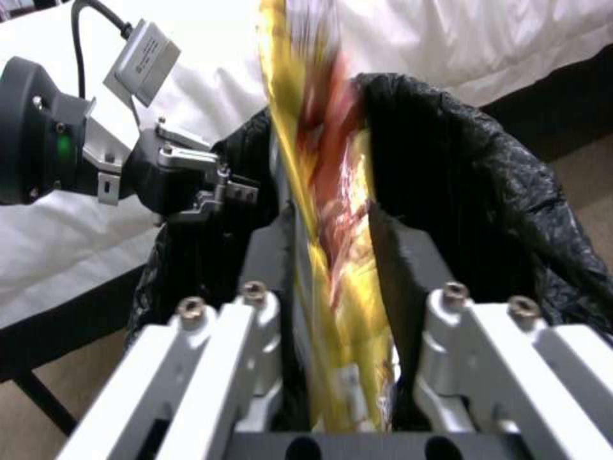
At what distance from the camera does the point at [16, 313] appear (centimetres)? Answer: The camera is 41.3 centimetres from the point at [16, 313].
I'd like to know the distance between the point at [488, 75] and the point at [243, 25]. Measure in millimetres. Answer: 403 millimetres
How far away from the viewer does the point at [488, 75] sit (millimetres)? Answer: The camera is 514 millimetres from the point at [488, 75].
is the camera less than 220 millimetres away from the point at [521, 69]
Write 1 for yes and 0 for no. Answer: 0
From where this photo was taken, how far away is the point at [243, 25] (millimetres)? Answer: Its depth is about 379 millimetres.
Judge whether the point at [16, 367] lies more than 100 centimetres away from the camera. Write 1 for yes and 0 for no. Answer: 0
